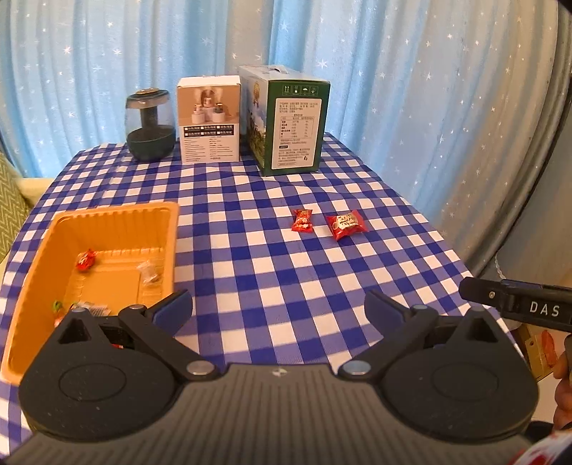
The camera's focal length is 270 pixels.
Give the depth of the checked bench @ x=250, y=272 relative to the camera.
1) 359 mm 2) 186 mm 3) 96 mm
1) 359 mm
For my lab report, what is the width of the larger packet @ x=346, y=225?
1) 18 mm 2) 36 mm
2) 36 mm
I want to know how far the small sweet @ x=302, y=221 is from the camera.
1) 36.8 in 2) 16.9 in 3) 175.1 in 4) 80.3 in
2) 16.9 in
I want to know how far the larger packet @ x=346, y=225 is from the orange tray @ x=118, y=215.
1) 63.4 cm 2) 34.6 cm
2) 34.6 cm
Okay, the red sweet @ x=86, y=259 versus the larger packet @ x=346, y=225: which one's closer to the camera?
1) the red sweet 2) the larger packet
1) the red sweet
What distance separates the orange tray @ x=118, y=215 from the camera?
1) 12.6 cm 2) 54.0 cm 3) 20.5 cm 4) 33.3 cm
4) 33.3 cm
